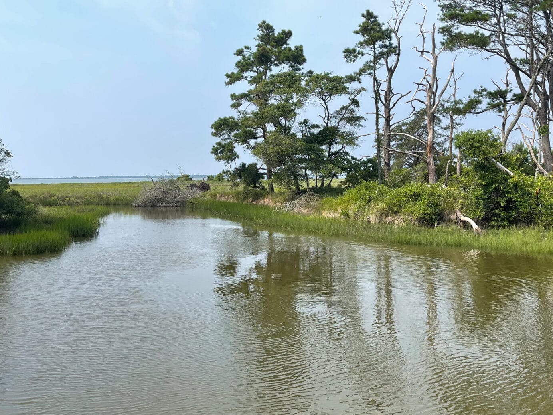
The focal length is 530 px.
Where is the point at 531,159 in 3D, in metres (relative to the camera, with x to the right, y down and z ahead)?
(11.41, -2.15, 23.04)

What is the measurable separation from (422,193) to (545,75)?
9.57 meters

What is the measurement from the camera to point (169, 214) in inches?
1058

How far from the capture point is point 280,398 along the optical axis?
478 cm

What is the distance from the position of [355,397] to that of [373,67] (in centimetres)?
2215

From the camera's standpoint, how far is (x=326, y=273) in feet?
35.2

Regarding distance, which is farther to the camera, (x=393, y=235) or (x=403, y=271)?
(x=393, y=235)

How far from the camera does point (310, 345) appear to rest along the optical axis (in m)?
6.22

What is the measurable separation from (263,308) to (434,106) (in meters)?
14.5

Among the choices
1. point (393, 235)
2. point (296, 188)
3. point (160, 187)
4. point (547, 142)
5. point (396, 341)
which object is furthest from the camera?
point (160, 187)

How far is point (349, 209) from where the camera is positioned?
64.2 feet

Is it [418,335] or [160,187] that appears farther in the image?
[160,187]

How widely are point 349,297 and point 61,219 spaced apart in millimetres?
12277

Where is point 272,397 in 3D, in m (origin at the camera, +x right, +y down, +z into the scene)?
(-0.03, 1.71, 4.80)

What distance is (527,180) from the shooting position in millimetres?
15665

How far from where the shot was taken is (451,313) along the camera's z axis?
7.62 meters

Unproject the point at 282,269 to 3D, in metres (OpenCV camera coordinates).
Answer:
(0.13, 1.33, 11.39)

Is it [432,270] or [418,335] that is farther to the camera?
[432,270]

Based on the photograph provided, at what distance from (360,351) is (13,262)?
29.9 feet

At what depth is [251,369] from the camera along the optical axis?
5504mm

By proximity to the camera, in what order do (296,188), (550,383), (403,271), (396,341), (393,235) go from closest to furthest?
(550,383) → (396,341) → (403,271) → (393,235) → (296,188)

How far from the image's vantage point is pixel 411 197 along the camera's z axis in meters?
17.0

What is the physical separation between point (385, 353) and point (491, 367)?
1134mm
